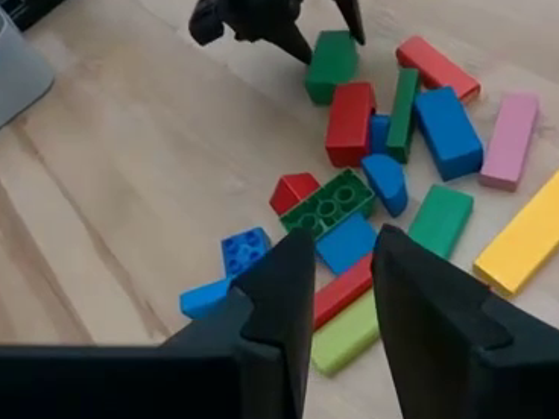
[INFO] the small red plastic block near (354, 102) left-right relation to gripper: right
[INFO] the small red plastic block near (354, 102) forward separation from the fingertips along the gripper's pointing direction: 274 mm
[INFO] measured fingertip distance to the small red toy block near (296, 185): 259 mm
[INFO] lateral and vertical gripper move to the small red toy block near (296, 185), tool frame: 15 mm left, 93 mm down
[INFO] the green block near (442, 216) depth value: 327 mm
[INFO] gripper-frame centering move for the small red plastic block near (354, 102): 29 mm right, 37 mm down
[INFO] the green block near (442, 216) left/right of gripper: right
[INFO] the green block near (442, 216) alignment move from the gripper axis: 83 mm right, 96 mm down
